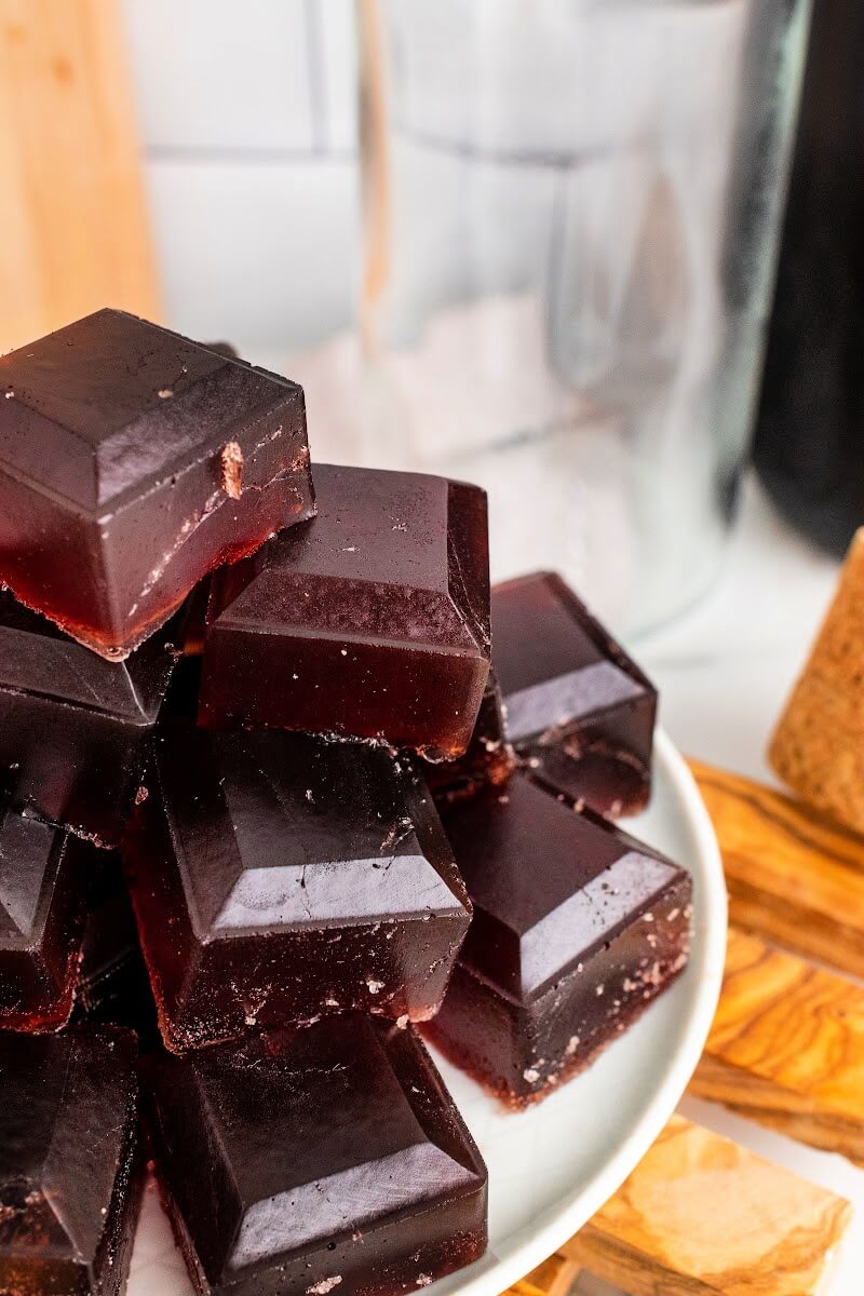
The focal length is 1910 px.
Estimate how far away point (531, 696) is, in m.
0.164
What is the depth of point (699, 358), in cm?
20.6
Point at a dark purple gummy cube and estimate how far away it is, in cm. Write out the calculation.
Position in the image: (291, 882)
Edge pixels: (124, 847), (467, 921)
Apparent size = sqrt((467 - 124)^2 + (921 - 847)^2) = 351 px
Actual size ≈ 2.6 cm
Distance = focal length * actual size / apparent size = 1910 * 2.6 / 351 = 14.1 cm
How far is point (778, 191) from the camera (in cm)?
20.2
